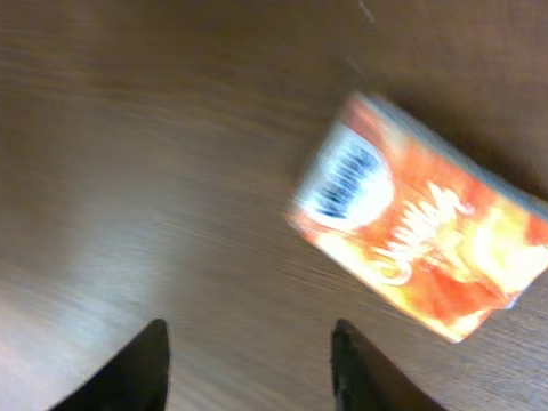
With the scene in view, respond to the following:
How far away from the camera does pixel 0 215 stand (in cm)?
27.5

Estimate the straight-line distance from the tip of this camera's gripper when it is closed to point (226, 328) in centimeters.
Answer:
10.5

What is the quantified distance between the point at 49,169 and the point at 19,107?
0.161 ft

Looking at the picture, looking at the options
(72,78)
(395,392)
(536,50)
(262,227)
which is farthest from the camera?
(72,78)

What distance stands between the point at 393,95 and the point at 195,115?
91 mm

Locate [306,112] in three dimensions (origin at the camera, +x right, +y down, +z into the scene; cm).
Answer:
(1.3, -3.8, 15.4)

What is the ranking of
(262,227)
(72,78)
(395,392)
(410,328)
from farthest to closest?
(72,78)
(262,227)
(410,328)
(395,392)

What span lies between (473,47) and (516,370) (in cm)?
11.3

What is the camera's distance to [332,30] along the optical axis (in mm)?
143

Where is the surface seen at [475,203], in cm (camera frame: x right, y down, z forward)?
(6.1, -0.1, 11.8)

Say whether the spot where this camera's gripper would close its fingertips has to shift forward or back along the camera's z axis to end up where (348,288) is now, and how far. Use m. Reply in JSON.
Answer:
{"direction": "forward", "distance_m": 0.065}

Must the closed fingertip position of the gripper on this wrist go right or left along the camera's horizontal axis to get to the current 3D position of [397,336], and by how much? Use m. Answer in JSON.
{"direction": "right", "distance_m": 0.057}

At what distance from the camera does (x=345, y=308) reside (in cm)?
16.2

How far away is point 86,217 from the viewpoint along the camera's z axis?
0.228 metres

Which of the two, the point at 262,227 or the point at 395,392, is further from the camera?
the point at 262,227

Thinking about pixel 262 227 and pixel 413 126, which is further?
pixel 262 227

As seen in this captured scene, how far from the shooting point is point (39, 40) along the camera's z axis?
21.9 centimetres

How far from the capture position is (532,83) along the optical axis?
0.397ft

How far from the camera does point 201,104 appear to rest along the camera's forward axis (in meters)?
0.175

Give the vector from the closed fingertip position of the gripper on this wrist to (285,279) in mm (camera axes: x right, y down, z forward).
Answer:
(13, -1, 78)

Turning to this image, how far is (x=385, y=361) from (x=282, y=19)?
13.3 centimetres

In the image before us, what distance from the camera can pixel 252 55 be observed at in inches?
6.27

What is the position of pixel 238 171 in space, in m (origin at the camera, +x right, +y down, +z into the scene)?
(-0.017, -0.016, 0.173)

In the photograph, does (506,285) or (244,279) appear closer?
(506,285)

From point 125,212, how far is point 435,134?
0.167 meters

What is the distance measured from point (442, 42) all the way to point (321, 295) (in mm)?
108

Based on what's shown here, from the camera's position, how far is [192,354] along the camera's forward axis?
208mm
